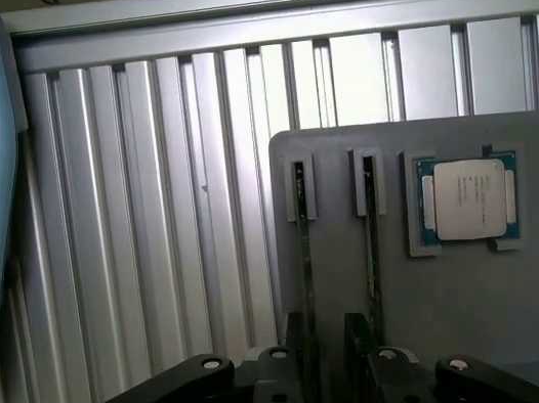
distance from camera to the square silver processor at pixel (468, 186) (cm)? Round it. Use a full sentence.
Measured from the camera, the square silver processor at pixel (468, 186) is 21cm away.
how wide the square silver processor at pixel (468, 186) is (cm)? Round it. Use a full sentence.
The breadth of the square silver processor at pixel (468, 186) is about 4cm.
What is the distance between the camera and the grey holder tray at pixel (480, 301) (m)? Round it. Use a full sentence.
The grey holder tray at pixel (480, 301) appears at a camera distance of 0.23m.
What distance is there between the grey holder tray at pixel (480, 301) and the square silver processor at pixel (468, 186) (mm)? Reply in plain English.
Straight-line distance, the grey holder tray at pixel (480, 301) to the square silver processor at pixel (468, 186): 69mm.
